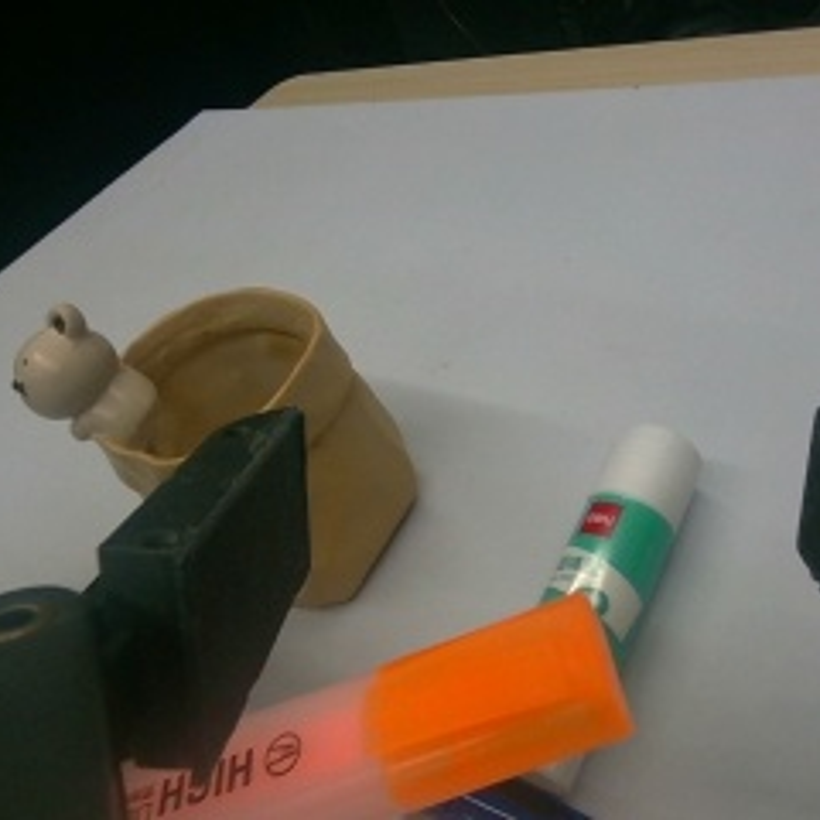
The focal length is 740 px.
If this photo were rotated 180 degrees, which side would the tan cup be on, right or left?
Right
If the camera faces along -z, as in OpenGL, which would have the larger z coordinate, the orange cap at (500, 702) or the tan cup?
The orange cap
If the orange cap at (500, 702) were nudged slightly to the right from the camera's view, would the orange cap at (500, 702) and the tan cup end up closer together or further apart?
Further apart
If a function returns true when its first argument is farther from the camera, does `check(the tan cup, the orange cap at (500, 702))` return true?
Yes
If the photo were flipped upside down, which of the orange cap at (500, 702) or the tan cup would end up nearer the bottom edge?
The tan cup
